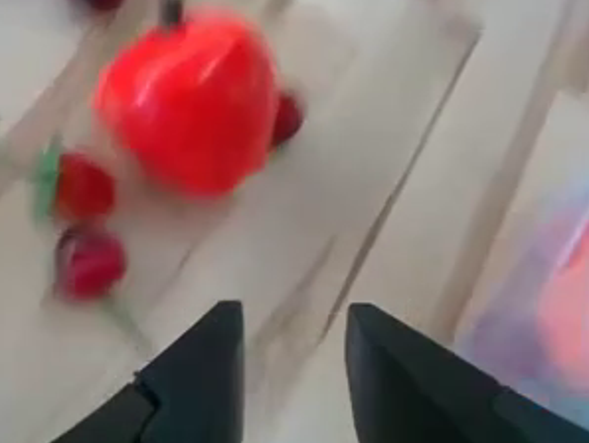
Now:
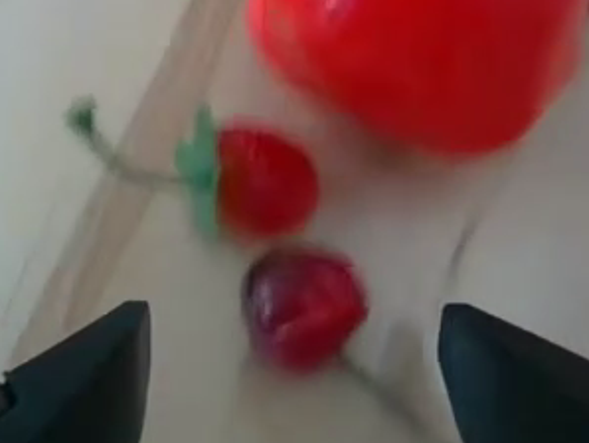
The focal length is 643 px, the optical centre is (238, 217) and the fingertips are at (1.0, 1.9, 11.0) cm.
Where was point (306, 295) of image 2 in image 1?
[97, 252]
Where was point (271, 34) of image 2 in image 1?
[104, 110]
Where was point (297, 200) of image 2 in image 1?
[100, 201]
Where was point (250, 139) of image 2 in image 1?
[80, 161]
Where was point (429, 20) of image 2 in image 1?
[186, 123]
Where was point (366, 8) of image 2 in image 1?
[157, 110]
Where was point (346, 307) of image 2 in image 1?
[117, 264]
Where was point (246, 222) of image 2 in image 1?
[67, 206]
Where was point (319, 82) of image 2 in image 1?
[125, 143]
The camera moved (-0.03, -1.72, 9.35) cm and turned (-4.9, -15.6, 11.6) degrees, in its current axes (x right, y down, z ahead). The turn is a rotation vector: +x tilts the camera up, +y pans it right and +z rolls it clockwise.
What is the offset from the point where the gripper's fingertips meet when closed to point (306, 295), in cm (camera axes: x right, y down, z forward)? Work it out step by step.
In image 1: (97, 252)
Lens distortion: small
Corrected for the turn = (97, 252) rotated by (4.9, 15.6, -11.6) degrees = (277, 206)
Disparity in y = 206 - 295 = -89 px
Pixels from centre = 206 - 217 = -11 px
Depth = (focal length · move down - pixels from centre · move ahead) / disparity = (643 · (-1.72) - (-11) · 9.35) / (-89) = (-1105.96 - (-102.85)) / (-89) = -1003.11 / (-89) = 11.3 cm
Right of the camera = (x - centre x) · depth / focal length = (306 - 238) · 11.3 / 643 = 1.2 cm
Down from the camera = (y - centre y) · depth / focal length = (295 - 217) · 11.3 / 643 = 1.4 cm
Offset = (right, down, depth) - fingertips = (1.2, 1.4, 11.3) - (1.0, 1.9, 11.0) = (0.2, -0.5, 0.3) cm
Between the fingers? maybe
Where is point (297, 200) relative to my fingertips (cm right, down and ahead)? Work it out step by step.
In image 1: (100, 201)
Lens distortion: small
Corrected for the turn = (100, 201) rotated by (4.9, 15.6, -11.6) degrees = (270, 157)
Disparity in y = 157 - 200 = -43 px
Pixels from centre = 157 - 217 = -60 px
Depth = (focal length · move down - pixels from centre · move ahead) / disparity = (643 · (-1.72) - (-60) · 9.35) / (-43) = (-1105.96 - (-561)) / (-43) = -544.96 / (-43) = 12.7 cm
Right of the camera = (x - centre x) · depth / focal length = (297 - 238) · 12.7 / 643 = 1.2 cm
Down from the camera = (y - centre y) · depth / focal length = (200 - 217) · 12.7 / 643 = -0.3 cm
Offset = (right, down, depth) - fingertips = (1.2, -0.3, 12.7) - (1.0, 1.9, 11.0) = (0.2, -2.2, 1.7) cm
Between the fingers? no
